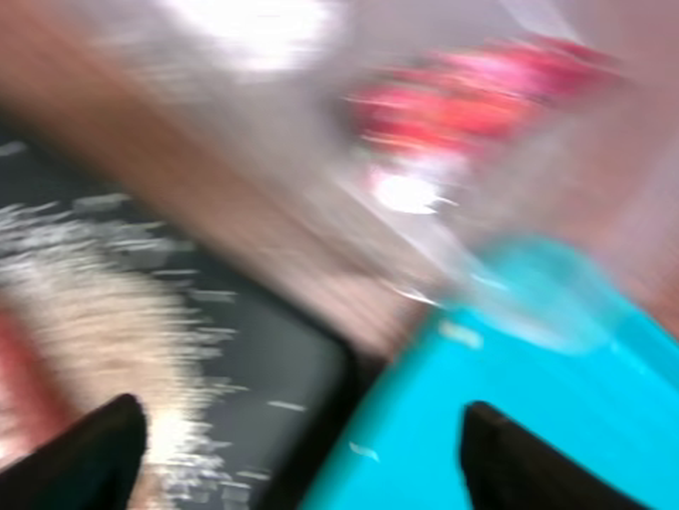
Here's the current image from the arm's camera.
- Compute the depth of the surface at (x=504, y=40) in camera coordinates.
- 26 centimetres
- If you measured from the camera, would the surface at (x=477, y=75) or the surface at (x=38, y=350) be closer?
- The surface at (x=38, y=350)
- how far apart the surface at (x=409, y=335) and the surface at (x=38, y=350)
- 18 centimetres
